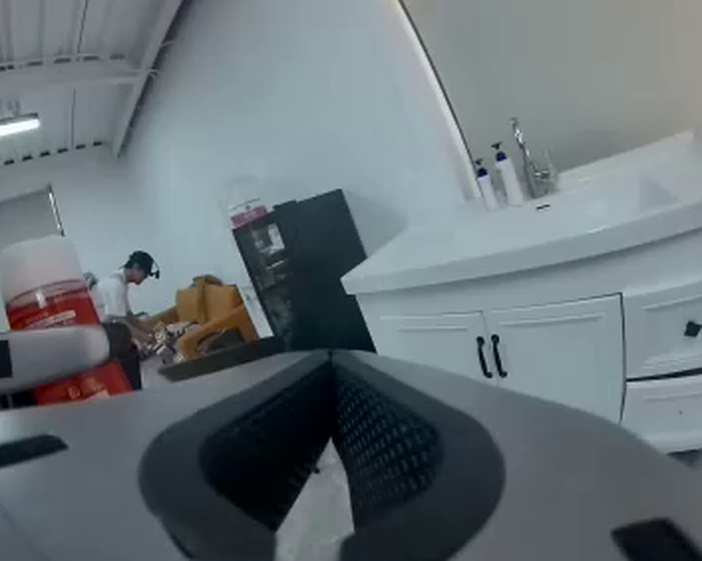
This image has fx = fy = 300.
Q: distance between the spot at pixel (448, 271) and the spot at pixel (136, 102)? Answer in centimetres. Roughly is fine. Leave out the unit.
325
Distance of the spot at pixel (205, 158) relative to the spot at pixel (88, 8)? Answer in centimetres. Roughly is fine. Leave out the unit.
145
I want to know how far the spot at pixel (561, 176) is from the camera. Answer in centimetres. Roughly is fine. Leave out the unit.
87
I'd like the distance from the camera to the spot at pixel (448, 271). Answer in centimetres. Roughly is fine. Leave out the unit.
67
